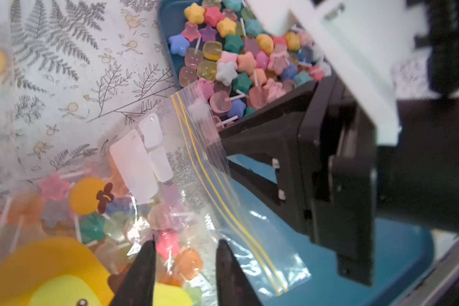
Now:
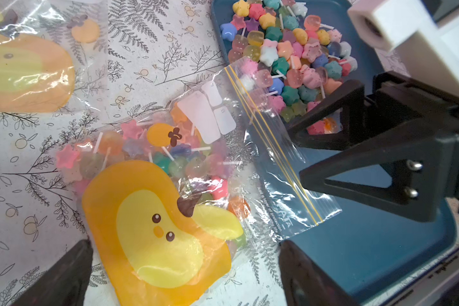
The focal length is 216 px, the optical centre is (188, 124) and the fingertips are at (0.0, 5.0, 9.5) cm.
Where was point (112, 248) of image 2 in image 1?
out of view
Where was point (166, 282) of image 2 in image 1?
out of view
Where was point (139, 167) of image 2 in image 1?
[55, 247]
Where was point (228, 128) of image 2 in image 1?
[165, 176]
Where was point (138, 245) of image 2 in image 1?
out of view
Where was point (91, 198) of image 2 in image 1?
out of view
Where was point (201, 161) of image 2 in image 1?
[144, 216]
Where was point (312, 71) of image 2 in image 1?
[278, 87]
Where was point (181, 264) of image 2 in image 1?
out of view
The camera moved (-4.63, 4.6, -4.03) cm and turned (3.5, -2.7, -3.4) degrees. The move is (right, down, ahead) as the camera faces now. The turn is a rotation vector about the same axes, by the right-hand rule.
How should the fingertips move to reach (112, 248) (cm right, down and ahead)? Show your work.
In image 1: out of view, so can't triangulate
Depth by eye ≈ 16.8 cm
Right of the camera ≈ -5.8 cm
Down from the camera ≈ 9.0 cm
Offset = (right, down, depth) − fingertips = (-5.8, 9.0, 16.8) − (0.0, 5.0, 9.5) = (-5.8, 4.0, 7.3) cm
Would the fingertips close on that exact spot? no
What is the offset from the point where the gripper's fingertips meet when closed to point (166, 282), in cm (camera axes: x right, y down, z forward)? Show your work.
In image 1: out of view, so can't triangulate
Depth by eye ≈ 17.0 cm
Right of the camera ≈ -1.7 cm
Down from the camera ≈ 11.6 cm
Offset = (right, down, depth) − fingertips = (-1.7, 11.6, 17.0) − (0.0, 5.0, 9.5) = (-1.7, 6.6, 7.5) cm
Would the fingertips close on that exact spot? no
